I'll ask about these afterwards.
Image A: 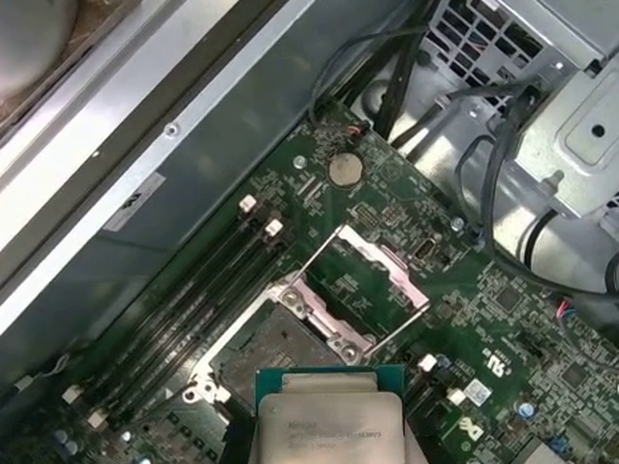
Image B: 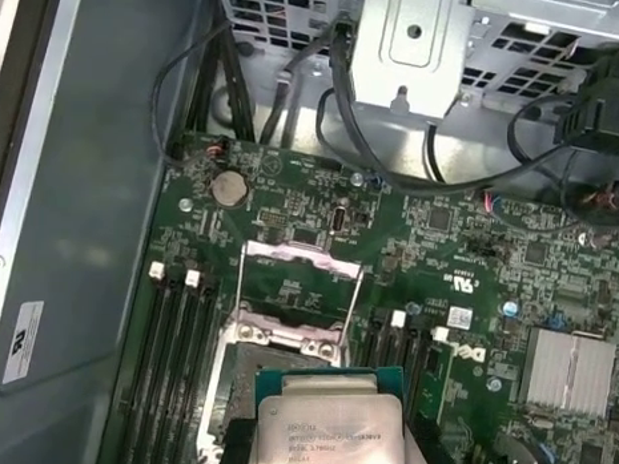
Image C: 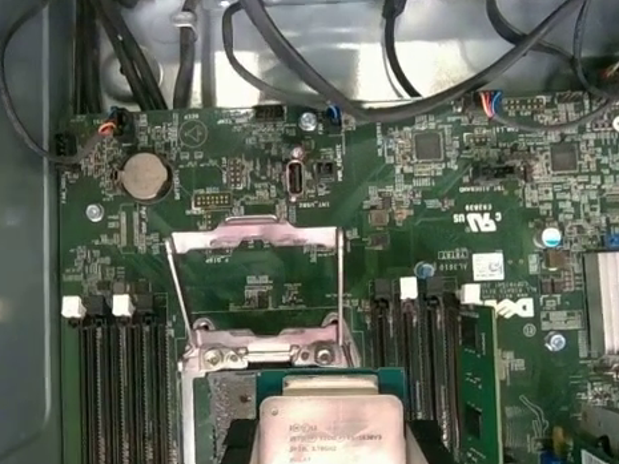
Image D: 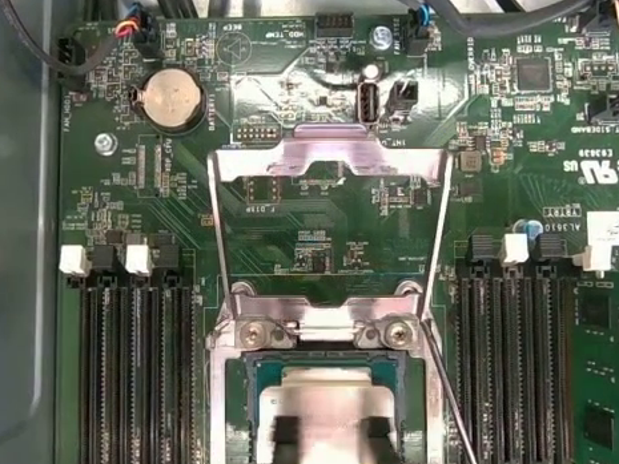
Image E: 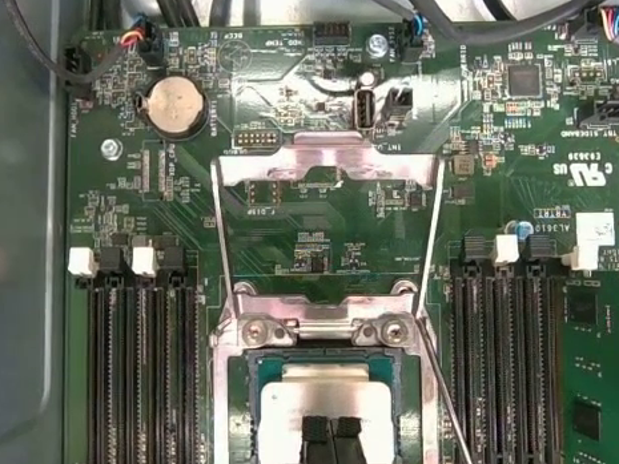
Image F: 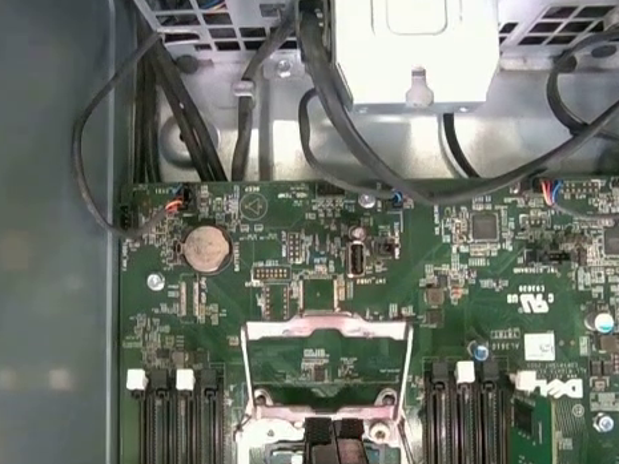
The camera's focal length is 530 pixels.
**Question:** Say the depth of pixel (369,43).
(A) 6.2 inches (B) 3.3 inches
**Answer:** A

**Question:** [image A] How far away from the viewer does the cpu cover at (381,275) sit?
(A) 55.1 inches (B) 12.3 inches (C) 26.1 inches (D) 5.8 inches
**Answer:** B

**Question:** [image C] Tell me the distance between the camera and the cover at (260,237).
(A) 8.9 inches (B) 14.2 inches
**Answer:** A

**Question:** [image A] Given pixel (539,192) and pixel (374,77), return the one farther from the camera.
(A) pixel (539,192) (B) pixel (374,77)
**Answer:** B

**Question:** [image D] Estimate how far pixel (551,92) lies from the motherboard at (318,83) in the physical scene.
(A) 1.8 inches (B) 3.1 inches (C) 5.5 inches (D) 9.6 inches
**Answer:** B

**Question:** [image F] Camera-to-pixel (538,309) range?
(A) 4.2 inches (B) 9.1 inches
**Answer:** B

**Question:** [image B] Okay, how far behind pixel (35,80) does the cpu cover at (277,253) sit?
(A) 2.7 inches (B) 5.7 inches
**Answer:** B

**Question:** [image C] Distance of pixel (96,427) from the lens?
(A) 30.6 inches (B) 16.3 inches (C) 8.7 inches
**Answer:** C

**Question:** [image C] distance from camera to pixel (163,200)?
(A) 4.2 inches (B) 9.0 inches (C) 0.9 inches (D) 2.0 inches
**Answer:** B

